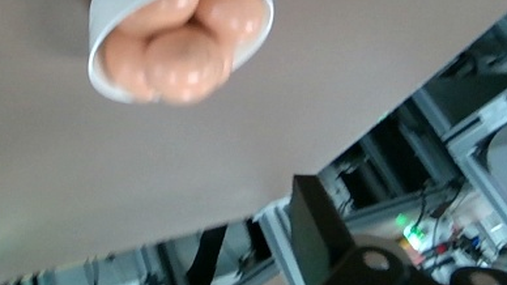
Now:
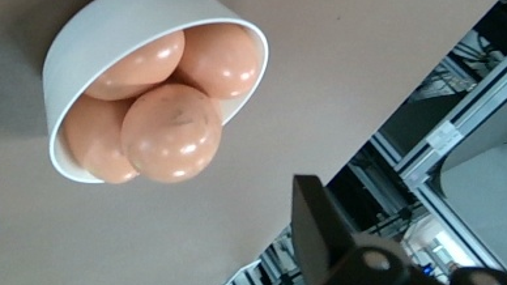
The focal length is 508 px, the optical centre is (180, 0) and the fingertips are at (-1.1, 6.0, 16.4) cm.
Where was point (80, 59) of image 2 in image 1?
[115, 1]
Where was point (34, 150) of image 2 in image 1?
[80, 70]
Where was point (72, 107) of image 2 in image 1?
[109, 38]
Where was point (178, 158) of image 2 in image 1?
[184, 87]
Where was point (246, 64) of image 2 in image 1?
[252, 19]
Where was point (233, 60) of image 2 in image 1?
[241, 15]
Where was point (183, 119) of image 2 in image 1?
[190, 56]
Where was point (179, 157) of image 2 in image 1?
[185, 86]
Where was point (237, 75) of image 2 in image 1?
[243, 27]
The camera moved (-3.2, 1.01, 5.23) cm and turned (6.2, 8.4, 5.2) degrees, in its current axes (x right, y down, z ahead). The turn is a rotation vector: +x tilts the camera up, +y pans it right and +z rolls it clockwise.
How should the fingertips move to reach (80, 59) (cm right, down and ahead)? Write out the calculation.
In image 1: (115, 1)
Lens distortion: small
Corrected for the turn = (115, 1) rotated by (-6.2, -8.4, -5.2) degrees = (40, 67)
Shift in x = 40 - 80 = -40 px
Pixels from centre = 40 - 180 = -140 px
Depth = (focal length × move right - pixels from centre × move ahead) / shift = (508 × (-3.2) - (-140) × 5.23) / (-40) = (-1625.6 - (-732.2)) / (-40) = -893.4 / (-40) = 22.3 cm
Right of the camera = (x - centre x) × depth / focal length = (80 - 180) × 22.3 / 508 = -4.4 cm
Down from the camera = (y - centre y) × depth / focal length = (59 - 0) × 22.3 / 508 = 2.6 cm
Offset = (right, down, depth) - fingertips = (-4.4, 2.6, 22.3) - (-1.1, 6.0, 16.4) = (-3.3, -3.4, 5.9) cm
Is that point where the fingertips would close? no
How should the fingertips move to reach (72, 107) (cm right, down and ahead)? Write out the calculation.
In image 1: (109, 38)
Lens distortion: small
Corrected for the turn = (109, 38) rotated by (-6.2, -8.4, -5.2) degrees = (36, 106)
Shift in x = 36 - 72 = -36 px
Pixels from centre = 36 - 180 = -144 px
Depth = (focal length × move right - pixels from centre × move ahead) / shift = (508 × (-3.2) - (-144) × 5.23) / (-36) = (-1625.6 - (-753.12)) / (-36) = -872.48 / (-36) = 24.2 cm
Right of the camera = (x - centre x) × depth / focal length = (72 - 180) × 24.2 / 508 = -5.1 cm
Down from the camera = (y - centre y) × depth / focal length = (107 - 0) × 24.2 / 508 = 5.1 cm
Offset = (right, down, depth) - fingertips = (-5.1, 5.1, 24.2) - (-1.1, 6.0, 16.4) = (-4.0, -0.9, 7.8) cm
Is that point where the fingertips would close? no
